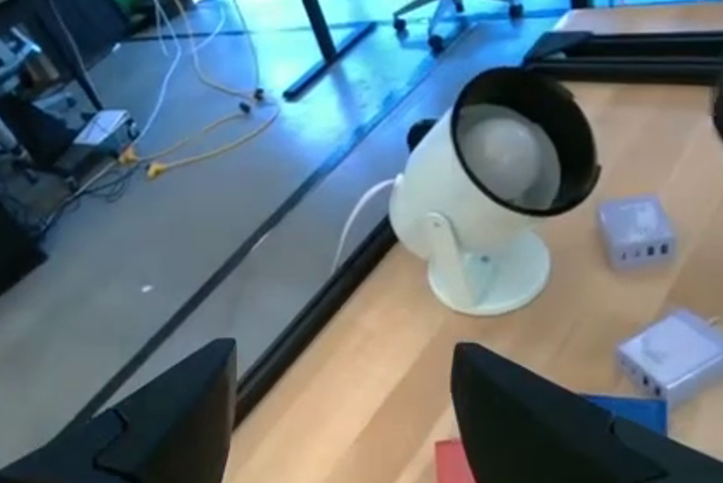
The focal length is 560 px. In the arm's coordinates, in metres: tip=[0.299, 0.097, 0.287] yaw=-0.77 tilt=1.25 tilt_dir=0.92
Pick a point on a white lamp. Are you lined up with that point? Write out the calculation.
White lamp: at (502, 168)
Where the gripper would land if it went straight down: below the picture
Gap right in the picture ≈ 0.092 m
Gap up in the picture ≈ 0.272 m
Picture right, in the arm's axes = (cos(yaw), sin(yaw)) = (cos(-0.77), sin(-0.77)) = (0.718, -0.696)
Picture up, in the arm's axes = (-sin(yaw), cos(yaw)) = (0.696, 0.718)
Move = gap right × picture right + gap up × picture up = 0.092 × (0.718, -0.696) + 0.272 × (0.696, 0.718) = (0.255, 0.131) m
Goal = tip + move = (0.299, 0.097) + (0.255, 0.131) = (0.554, 0.228) m
Length of the move = √(0.255² + 0.131²) = 0.287 m
Lined up (within 0.02 m)? 0.287 ≥ 0.02, so no
